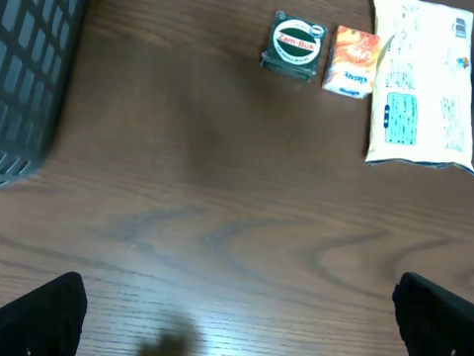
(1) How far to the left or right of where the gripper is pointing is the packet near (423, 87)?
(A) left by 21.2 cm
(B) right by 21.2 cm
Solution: (B) right by 21.2 cm
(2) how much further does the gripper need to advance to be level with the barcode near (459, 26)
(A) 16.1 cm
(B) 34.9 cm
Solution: (B) 34.9 cm
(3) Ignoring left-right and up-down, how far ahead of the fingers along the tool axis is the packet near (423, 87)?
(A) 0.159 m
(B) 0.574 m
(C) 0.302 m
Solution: (C) 0.302 m
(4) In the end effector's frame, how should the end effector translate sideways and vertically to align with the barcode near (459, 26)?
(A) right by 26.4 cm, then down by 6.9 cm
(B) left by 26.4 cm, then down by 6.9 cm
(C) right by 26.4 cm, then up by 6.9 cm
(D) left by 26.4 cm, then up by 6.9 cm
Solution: (C) right by 26.4 cm, then up by 6.9 cm
